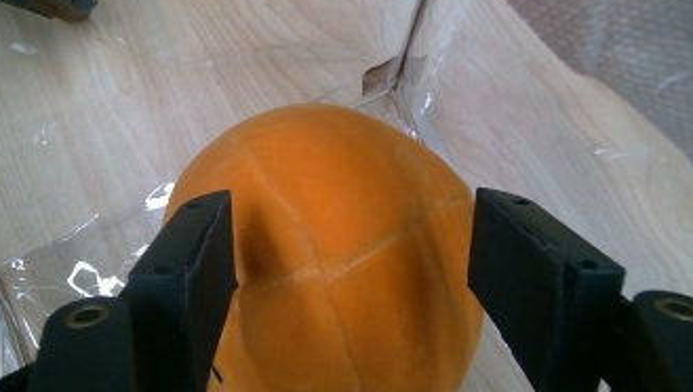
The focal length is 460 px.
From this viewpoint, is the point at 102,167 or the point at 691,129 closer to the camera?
the point at 691,129

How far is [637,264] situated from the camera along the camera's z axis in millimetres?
240

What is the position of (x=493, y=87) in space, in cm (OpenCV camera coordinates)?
(7.8, -5.8, 25.0)

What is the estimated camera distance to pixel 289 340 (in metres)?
0.090

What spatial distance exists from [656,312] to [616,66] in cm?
4.6

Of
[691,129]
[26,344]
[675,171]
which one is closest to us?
[691,129]

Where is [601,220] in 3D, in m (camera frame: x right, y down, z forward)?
(0.129, 0.012, 0.242)

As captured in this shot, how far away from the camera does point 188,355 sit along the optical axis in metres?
0.068

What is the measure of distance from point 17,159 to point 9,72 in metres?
0.051

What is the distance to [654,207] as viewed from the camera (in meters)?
0.244

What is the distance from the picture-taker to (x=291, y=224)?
0.298 ft

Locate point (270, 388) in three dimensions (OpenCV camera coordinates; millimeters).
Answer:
(-15, 39, 92)

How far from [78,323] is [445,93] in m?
0.220

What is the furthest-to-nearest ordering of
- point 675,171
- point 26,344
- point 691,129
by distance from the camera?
point 675,171 > point 26,344 > point 691,129

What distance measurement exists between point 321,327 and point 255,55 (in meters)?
0.194

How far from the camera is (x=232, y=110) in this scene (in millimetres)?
245

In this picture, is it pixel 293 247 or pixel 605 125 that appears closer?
pixel 293 247

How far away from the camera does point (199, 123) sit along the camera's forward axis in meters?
0.243

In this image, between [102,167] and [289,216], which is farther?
[102,167]

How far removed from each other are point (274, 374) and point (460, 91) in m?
0.197

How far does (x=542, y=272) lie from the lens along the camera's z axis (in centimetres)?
7.7

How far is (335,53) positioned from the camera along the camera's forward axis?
0.250m

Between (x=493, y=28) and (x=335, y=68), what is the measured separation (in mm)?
89
